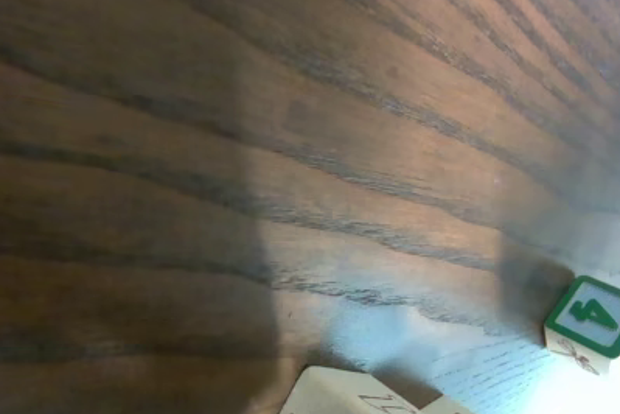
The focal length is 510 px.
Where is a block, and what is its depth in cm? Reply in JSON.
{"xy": [597, 327], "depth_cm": 20.3}
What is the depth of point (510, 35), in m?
0.109
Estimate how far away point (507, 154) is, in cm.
13.2
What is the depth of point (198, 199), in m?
0.074
